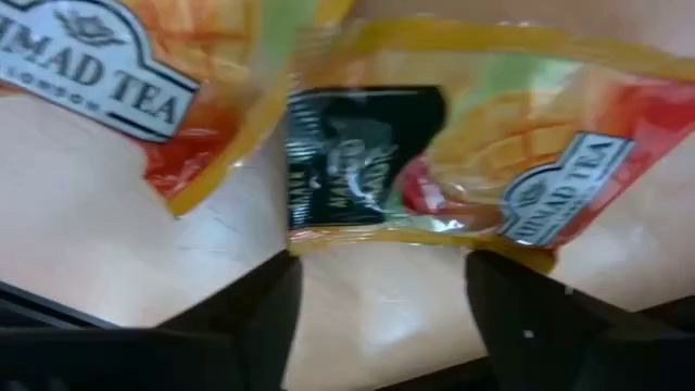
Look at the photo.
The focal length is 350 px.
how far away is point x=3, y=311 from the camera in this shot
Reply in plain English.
Roughly 11.7 centimeters from the viewpoint.
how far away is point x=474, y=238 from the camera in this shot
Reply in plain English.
Roughly 8.9 centimeters from the viewpoint.
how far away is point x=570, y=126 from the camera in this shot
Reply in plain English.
Roughly 6.7 centimeters from the viewpoint.
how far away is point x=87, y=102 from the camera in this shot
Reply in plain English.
Roughly 6.6 centimeters from the viewpoint.
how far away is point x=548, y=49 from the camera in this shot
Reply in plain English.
Roughly 6.0 centimeters from the viewpoint.
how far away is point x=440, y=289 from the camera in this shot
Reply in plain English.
Roughly 11.5 centimeters from the viewpoint.
